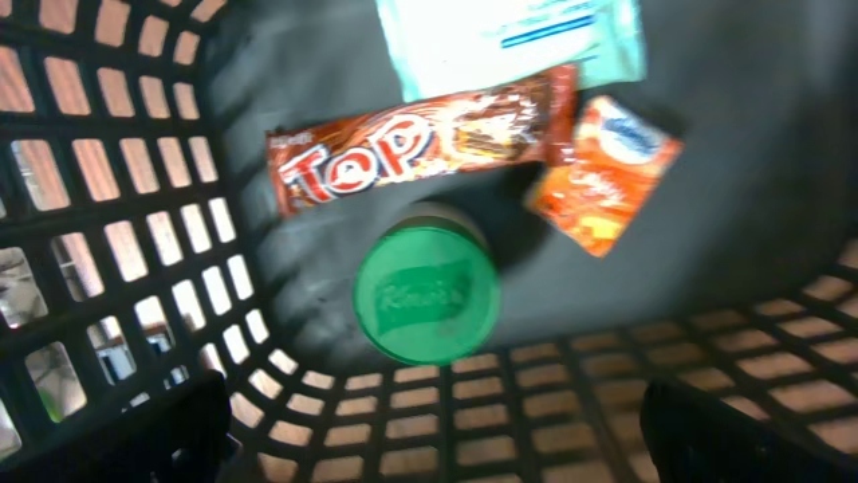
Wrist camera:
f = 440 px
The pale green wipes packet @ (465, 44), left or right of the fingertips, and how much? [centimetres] 1.8 cm to the right
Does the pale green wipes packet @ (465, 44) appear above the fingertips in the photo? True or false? true
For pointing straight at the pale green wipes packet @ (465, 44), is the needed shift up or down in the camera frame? up
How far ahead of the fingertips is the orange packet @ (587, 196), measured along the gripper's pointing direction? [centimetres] about 15.1 cm
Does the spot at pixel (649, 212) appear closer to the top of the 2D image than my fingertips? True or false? true
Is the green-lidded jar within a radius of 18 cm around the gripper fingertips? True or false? true
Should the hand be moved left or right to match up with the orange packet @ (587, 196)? right
